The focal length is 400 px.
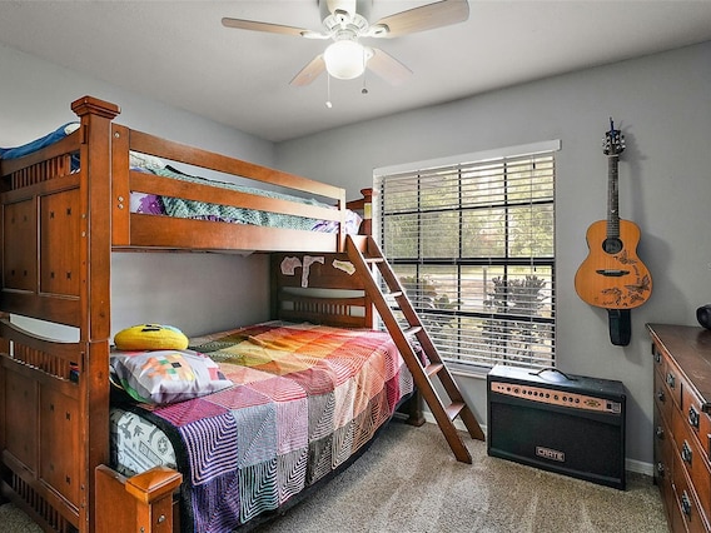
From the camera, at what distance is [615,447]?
223 cm

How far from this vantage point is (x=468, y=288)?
307cm

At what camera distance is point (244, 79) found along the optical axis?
106 inches

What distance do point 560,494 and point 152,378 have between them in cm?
216

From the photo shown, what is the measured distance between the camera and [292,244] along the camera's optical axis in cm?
231

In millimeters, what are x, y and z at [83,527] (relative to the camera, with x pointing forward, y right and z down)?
(1455, -1001, 959)

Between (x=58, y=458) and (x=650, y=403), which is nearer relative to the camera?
(x=58, y=458)

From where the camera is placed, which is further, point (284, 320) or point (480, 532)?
point (284, 320)

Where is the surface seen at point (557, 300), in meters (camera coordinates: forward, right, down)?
(2.70, 1.36, 0.23)

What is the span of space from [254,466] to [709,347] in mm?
2015

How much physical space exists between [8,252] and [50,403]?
88cm

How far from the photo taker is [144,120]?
2.90 m

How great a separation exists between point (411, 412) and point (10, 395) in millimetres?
2526

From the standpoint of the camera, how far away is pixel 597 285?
2.44 m

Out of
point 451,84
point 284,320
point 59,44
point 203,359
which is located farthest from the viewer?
point 284,320

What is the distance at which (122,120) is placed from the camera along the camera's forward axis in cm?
276

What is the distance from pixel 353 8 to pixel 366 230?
1773 mm

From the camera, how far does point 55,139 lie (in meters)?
1.61

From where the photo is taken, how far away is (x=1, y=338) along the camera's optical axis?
210 cm

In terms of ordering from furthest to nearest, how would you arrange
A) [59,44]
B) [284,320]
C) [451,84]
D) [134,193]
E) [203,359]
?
[284,320]
[451,84]
[59,44]
[203,359]
[134,193]

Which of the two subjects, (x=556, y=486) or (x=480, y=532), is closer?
(x=480, y=532)

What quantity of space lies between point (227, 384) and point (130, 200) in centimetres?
88

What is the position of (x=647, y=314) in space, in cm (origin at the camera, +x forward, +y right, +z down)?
(241, 175, 29)
